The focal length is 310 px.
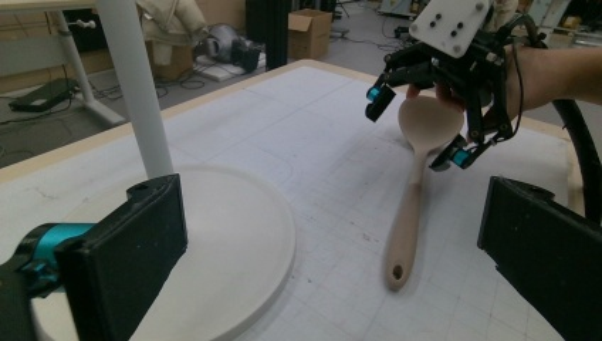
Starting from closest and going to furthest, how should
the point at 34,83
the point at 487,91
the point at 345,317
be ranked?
the point at 345,317
the point at 487,91
the point at 34,83

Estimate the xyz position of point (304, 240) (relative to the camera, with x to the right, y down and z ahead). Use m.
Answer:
(0.005, 0.066, 0.285)

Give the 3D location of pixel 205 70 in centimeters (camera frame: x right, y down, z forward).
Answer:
(-72.6, -76.1, 235.7)

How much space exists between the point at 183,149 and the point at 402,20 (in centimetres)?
450.9

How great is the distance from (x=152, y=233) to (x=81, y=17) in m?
2.436

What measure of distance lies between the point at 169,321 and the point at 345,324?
4.85 inches

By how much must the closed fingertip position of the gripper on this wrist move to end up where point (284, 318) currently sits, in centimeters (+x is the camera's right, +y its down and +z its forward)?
(-2.2, 10.3, 11.2)

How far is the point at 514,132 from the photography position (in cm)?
27.3

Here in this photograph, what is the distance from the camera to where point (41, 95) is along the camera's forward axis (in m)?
1.827

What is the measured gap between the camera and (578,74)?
0.913ft

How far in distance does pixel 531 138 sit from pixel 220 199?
0.483 metres

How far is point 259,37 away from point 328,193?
2784 millimetres

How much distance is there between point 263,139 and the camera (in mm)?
425

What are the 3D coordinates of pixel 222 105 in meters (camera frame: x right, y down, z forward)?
(-0.128, -0.105, 0.507)

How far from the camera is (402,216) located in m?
0.299

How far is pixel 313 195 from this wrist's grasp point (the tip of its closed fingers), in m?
0.227

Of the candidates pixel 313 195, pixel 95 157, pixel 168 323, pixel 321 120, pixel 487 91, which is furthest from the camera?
pixel 321 120

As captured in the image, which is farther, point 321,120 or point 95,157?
point 321,120

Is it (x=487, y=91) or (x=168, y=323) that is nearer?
(x=168, y=323)

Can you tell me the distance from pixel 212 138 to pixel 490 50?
331 mm

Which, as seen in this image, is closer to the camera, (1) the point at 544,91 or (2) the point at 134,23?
(2) the point at 134,23

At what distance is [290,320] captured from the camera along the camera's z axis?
224 mm

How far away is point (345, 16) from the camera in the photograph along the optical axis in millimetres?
4262

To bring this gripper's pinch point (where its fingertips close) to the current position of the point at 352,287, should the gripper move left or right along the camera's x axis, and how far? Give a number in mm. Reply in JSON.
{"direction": "right", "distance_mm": 32}

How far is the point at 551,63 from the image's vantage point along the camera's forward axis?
278 millimetres

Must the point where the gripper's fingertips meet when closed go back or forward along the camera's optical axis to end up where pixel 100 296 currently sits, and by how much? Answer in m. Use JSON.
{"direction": "back", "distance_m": 0.057}

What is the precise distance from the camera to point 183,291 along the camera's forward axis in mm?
225
